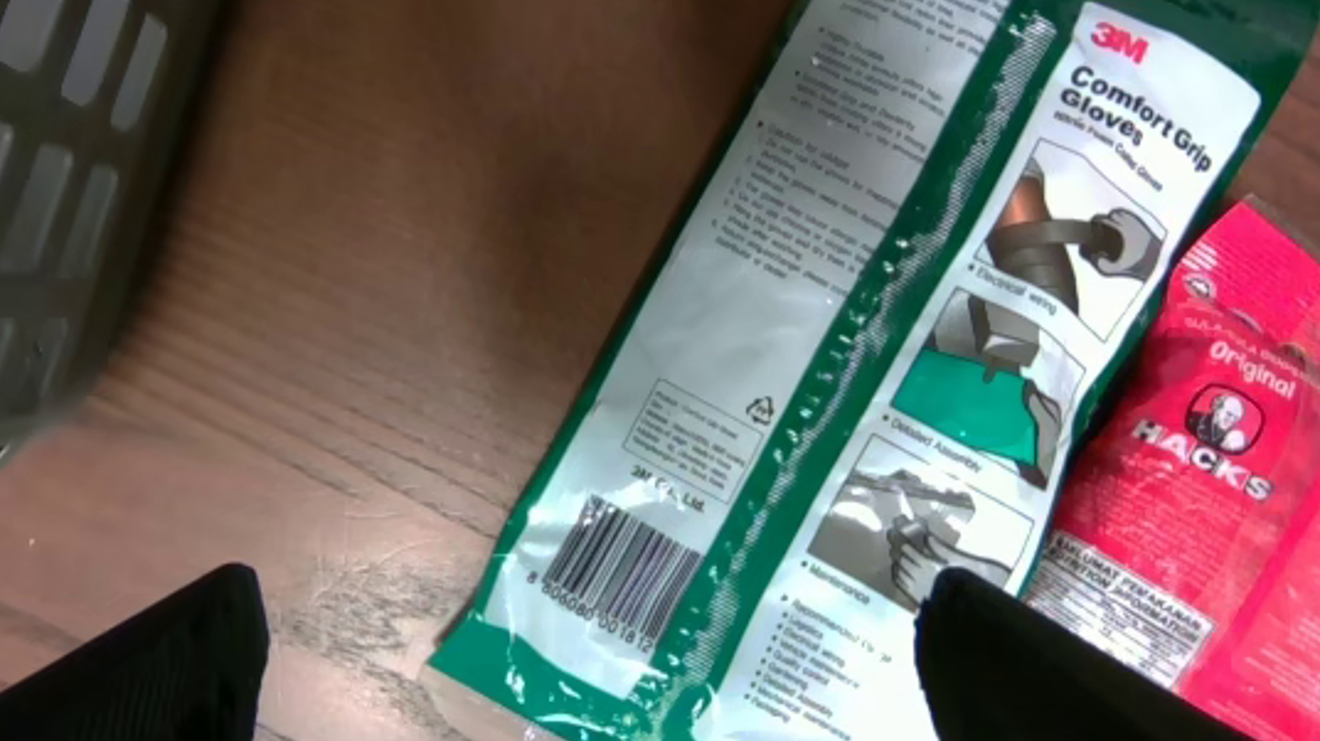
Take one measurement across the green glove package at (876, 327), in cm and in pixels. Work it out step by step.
Physical size: about 12.7 cm
Edges: (679, 223), (1077, 433)
Size in the image = sqrt((1077 - 679)^2 + (433 - 223)^2) = 450 px
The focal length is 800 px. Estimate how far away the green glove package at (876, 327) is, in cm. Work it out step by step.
Distance = focal length * physical size / size in the image = 800 * 12.7 / 450 = 22.6 cm
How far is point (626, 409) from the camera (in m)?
0.23
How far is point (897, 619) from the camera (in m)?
0.22
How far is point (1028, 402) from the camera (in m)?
0.22
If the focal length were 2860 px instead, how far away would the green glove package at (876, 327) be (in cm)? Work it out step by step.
Distance = focal length * physical size / size in the image = 2860 * 12.7 / 450 = 80.7 cm
